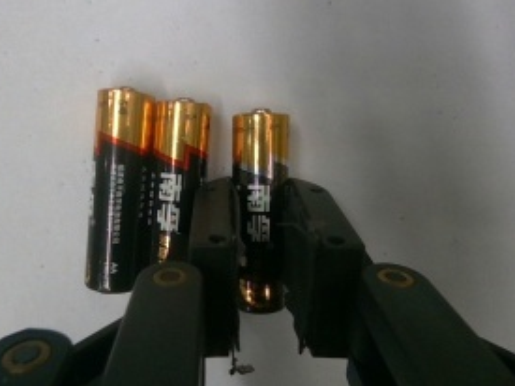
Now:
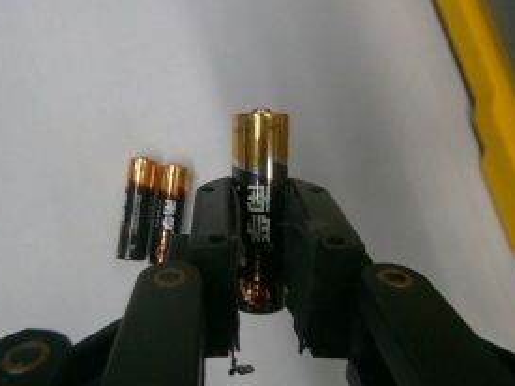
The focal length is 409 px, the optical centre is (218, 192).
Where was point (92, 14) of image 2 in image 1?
out of view
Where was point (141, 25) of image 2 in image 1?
out of view
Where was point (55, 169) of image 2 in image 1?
out of view
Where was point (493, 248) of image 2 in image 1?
out of view
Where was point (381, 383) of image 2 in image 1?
on the gripper
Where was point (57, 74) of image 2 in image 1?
out of view
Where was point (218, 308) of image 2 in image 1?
on the gripper
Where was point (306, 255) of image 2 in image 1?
on the gripper
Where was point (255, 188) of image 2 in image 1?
moved
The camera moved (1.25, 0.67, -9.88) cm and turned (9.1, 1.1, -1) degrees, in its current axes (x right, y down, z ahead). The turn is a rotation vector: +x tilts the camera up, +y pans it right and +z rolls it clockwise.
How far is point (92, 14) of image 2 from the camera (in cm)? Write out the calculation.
In image 1: out of view, so can't triangulate
Depth ≈ 21.5 cm
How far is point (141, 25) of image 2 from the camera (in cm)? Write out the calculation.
In image 1: out of view, so can't triangulate
Depth ≈ 21.6 cm
